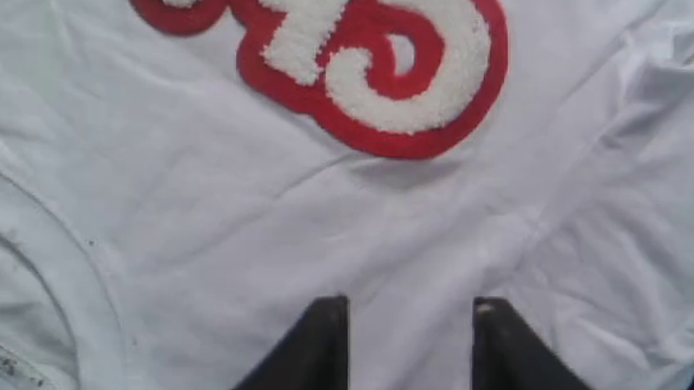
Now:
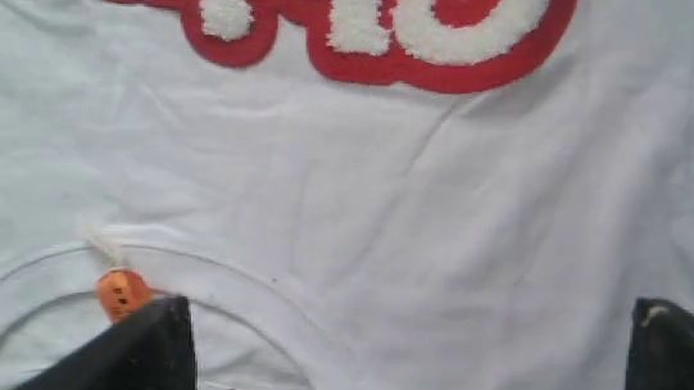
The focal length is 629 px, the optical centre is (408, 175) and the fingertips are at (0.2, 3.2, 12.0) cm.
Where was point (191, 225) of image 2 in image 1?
[32, 154]
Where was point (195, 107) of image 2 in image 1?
[99, 46]
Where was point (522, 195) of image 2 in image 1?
[369, 258]
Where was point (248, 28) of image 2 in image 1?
[192, 3]
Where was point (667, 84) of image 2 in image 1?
[520, 217]
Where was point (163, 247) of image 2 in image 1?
out of view
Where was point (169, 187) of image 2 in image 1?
[29, 109]
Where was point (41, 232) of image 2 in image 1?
out of view
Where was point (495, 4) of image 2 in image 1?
[419, 92]
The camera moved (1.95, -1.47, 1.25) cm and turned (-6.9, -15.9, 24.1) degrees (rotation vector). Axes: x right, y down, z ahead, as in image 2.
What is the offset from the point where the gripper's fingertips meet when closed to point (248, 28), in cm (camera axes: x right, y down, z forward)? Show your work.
In image 1: (192, 3)
Lens distortion: small
Without the rotation = (192, 3) rotated by (6.9, 15.9, -24.1) degrees = (302, 1)
Shift in x = 302 - 248 = 54 px
Pixels from centre = 302 - 408 = -106 px
Depth = (focal length × move right - pixels from centre × move ahead) / shift = (629 × 1.95 - (-106) × 1.25) / 54 = (1226.55 - (-132.5)) / 54 = 1359.05 / 54 = 25.2 cm
Right of the camera = (x - centre x) × depth / focal length = (248 - 408) × 25.2 / 629 = -6.4 cm
Down from the camera = (y - centre y) × depth / focal length = (28 - 175) × 25.2 / 629 = -5.9 cm
Offset = (right, down, depth) - fingertips = (-6.4, -5.9, 25.2) - (0.2, 3.2, 12.0) = (-6.6, -9.1, 13.2) cm
Between the fingers? no
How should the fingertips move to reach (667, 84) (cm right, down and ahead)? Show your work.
In image 1: (520, 217)
Lens distortion: small, but the shift is too small to rely on once the turn is undone
Estimated depth ≈ 23.1 cm
Right of the camera = (x - centre x) × depth / focal length = (667 - 408) × 23.1 / 629 = 9.5 cm
Down from the camera = (y - centre y) × depth / focal length = (84 - 175) × 23.1 / 629 = -3.3 cm
Offset = (right, down, depth) - fingertips = (9.5, -3.3, 23.1) - (0.2, 3.2, 12.0) = (9.3, -6.5, 11.1) cm
Between the fingers? no
